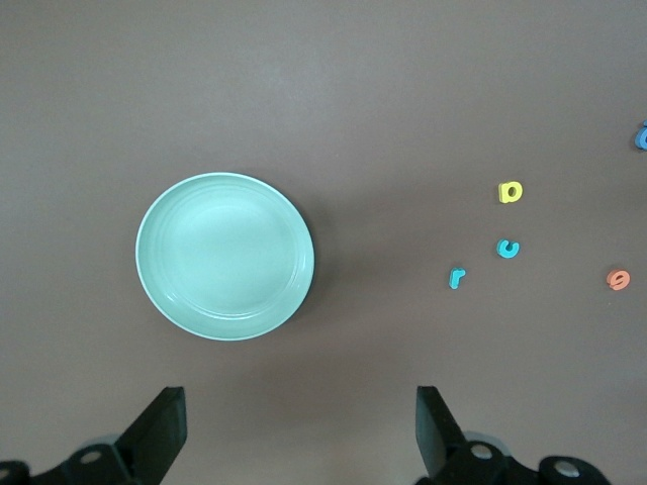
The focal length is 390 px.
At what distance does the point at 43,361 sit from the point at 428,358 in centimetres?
48.6

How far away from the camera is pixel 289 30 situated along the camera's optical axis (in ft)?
1.332

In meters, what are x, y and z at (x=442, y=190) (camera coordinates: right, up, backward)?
(0.136, 0.066, -0.460)

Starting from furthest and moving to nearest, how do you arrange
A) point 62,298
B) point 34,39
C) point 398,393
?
point 398,393 > point 62,298 > point 34,39

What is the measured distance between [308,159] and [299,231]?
82 mm

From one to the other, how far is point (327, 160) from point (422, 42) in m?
0.160

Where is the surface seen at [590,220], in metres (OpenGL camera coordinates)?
(0.328, 0.032, -0.483)

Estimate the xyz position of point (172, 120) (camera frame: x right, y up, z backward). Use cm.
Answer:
(-16.7, 13.6, -42.1)

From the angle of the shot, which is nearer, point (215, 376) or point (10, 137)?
point (10, 137)

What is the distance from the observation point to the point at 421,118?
0.438 m

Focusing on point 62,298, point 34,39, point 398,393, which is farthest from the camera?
point 398,393

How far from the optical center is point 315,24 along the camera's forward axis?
0.406 meters

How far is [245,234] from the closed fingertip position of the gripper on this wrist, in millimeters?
311

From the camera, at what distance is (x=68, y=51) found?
0.397 metres

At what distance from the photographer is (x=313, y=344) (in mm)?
500

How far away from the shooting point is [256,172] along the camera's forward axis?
44.1 cm

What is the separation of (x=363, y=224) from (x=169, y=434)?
356 millimetres

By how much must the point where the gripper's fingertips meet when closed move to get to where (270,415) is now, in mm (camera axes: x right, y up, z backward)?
(-65, -164, -358)

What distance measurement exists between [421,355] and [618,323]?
0.271 m

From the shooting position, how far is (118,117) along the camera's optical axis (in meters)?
0.416

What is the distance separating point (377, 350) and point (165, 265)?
28.2 cm

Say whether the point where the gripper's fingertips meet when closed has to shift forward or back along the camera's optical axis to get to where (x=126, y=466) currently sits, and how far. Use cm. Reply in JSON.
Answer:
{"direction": "back", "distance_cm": 5.6}

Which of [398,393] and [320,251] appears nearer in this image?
[320,251]

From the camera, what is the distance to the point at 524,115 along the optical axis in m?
0.444

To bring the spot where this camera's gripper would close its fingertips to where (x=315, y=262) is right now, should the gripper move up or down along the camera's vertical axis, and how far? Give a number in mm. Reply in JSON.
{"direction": "up", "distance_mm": 44}

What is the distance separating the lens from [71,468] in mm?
99

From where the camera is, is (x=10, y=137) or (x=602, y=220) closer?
(x=10, y=137)
